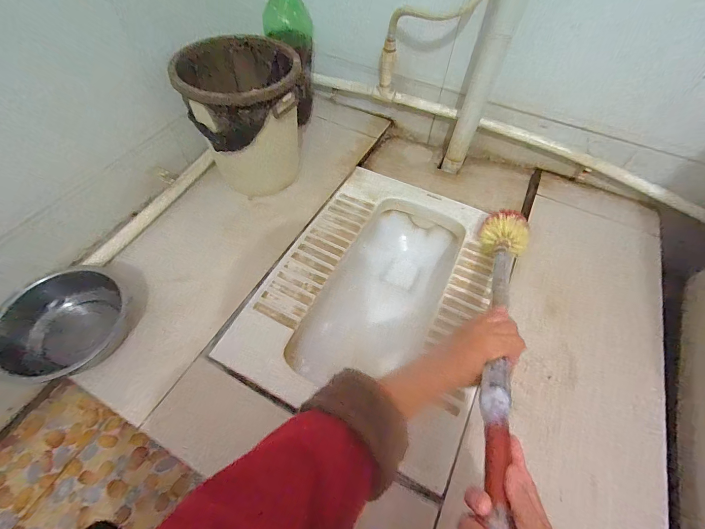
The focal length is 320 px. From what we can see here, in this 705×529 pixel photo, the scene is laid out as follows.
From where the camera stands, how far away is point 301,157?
78.0 cm

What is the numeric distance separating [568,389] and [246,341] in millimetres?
532

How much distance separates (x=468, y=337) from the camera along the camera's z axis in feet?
1.435

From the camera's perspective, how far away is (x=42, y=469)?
1.956 ft

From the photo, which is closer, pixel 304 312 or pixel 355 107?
pixel 304 312

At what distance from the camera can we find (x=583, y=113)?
0.698 m

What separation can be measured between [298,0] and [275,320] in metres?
0.662

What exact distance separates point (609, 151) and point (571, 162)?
7.3 centimetres

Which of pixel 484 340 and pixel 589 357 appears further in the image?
pixel 589 357

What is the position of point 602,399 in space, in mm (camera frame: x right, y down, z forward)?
(394, 213, 501)

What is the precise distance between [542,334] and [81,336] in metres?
0.812

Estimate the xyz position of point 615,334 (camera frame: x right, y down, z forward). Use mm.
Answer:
(470, 125, 569)

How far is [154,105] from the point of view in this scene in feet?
2.043

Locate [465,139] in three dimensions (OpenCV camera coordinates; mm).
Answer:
(273, -303, 771)

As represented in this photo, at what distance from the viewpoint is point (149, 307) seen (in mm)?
558

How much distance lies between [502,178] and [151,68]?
809mm

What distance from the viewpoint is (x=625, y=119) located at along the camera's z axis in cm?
67.7

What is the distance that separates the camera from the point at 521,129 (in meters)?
0.752

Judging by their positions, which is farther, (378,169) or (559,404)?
(378,169)

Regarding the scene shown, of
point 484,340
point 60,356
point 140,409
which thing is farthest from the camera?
point 60,356

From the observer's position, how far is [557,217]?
0.722 m

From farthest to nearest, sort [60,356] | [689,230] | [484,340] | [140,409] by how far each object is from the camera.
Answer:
1. [689,230]
2. [60,356]
3. [140,409]
4. [484,340]

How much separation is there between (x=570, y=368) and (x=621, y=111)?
554 mm
